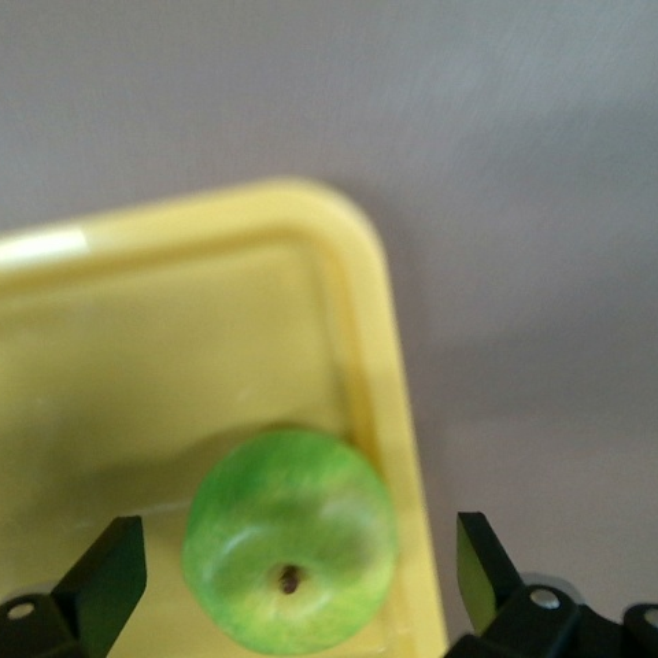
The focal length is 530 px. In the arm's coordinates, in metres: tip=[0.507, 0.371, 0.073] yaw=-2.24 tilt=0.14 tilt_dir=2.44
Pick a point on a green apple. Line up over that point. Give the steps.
Green apple: pixel (288, 555)
Spot straight below the gripper: (305, 486)
Error right in the picture ≈ -0.005 m
Error up in the picture ≈ -0.021 m
Picture right, in the arm's axes = (cos(yaw), sin(yaw)) = (cos(-2.24), sin(-2.24)) = (-0.620, -0.784)
Picture up, in the arm's axes = (-sin(yaw), cos(yaw)) = (0.784, -0.620)
Move = error right × picture right + error up × picture up = -0.005 × (-0.620, -0.784) + (-0.021) × (0.784, -0.620) = (-0.013, 0.017) m
Goal = tip + move = (0.507, 0.371) + (-0.013, 0.017) = (0.494, 0.388) m
Distance to move = √((-0.013)² + 0.017²) = 0.021 m
Already lined up (within 0.02 m)? 0.021 ≥ 0.02, so no
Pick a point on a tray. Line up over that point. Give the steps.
Tray: pixel (84, 362)
Spot straight below the gripper: (305, 486)
Error right in the picture ≈ -0.095 m
Error up in the picture ≈ 0.031 m
Picture right, in the arm's axes = (cos(yaw), sin(yaw)) = (cos(-2.24), sin(-2.24)) = (-0.620, -0.784)
Picture up, in the arm's axes = (-sin(yaw), cos(yaw)) = (0.784, -0.620)
Move = error right × picture right + error up × picture up = -0.095 × (-0.620, -0.784) + 0.031 × (0.784, -0.620) = (0.083, 0.055) m
Goal = tip + move = (0.507, 0.371) + (0.083, 0.055) = (0.590, 0.426) m
Distance to move = √(0.083² + 0.055²) = 0.100 m
Already lined up (within 0.02 m)? 0.100 ≥ 0.02, so no
